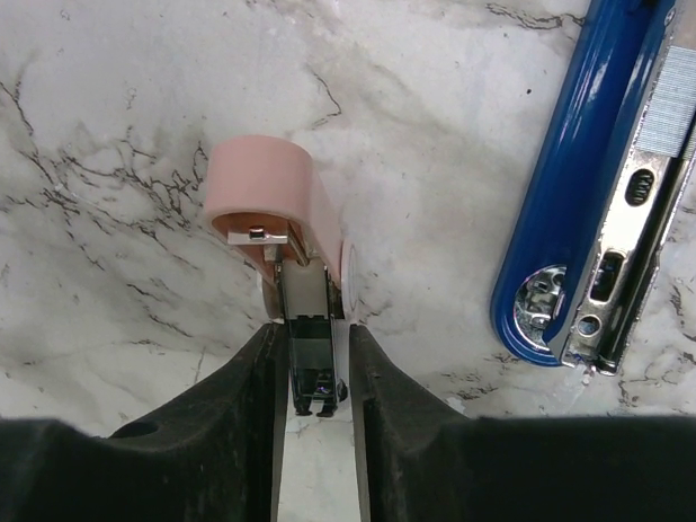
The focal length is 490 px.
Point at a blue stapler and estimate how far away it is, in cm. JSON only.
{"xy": [659, 45], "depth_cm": 11.1}
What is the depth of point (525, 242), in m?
0.147
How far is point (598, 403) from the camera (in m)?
0.165
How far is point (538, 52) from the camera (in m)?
0.139
